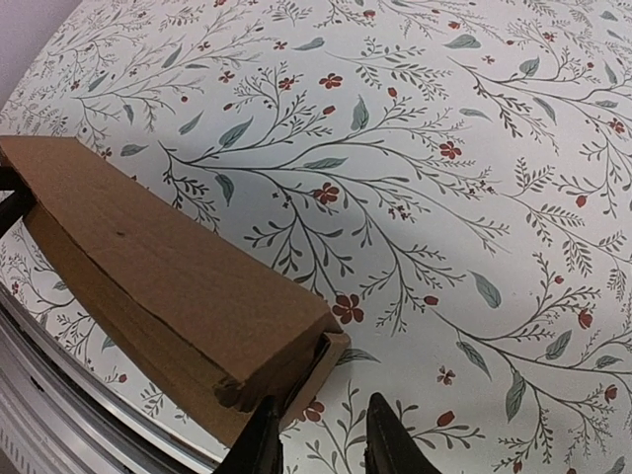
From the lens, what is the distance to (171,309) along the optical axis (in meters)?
0.079

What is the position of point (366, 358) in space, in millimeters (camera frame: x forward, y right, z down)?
(181, 28, 70)

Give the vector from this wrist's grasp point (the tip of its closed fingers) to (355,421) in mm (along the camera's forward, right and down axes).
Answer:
(78, 21, 53)

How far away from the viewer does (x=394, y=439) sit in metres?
0.066

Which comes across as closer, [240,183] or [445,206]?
[445,206]

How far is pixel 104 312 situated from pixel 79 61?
16.42 inches

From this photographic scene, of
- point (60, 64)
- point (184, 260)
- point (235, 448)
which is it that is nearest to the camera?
point (235, 448)

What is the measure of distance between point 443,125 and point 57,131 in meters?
0.399

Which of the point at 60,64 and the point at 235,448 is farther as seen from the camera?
the point at 60,64

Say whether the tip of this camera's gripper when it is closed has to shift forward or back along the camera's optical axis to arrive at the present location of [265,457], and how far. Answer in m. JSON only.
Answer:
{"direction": "back", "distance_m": 0.025}

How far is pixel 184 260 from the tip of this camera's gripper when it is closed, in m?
0.061

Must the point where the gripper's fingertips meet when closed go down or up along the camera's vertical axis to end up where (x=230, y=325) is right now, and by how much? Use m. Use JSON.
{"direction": "up", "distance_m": 0.030}

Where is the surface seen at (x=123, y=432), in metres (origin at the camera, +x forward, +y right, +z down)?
(0.192, -0.144, 0.147)

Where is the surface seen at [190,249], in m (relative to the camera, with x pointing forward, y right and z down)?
(0.101, -0.040, 0.005)

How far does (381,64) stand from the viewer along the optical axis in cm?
23.9

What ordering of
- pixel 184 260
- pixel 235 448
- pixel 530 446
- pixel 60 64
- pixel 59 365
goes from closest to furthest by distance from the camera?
pixel 235 448 → pixel 184 260 → pixel 530 446 → pixel 59 365 → pixel 60 64

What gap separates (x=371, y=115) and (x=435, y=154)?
0.054 m

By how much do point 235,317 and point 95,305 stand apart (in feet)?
0.273

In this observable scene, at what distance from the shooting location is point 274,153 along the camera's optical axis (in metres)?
0.230

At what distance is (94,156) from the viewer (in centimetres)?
14.1

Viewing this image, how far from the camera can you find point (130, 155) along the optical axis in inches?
10.12

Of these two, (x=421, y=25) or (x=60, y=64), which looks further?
(x=60, y=64)

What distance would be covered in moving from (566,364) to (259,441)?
0.624 feet

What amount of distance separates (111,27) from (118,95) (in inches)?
6.91

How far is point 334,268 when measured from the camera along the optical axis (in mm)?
199

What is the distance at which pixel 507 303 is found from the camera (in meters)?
0.175

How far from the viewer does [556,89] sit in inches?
8.21
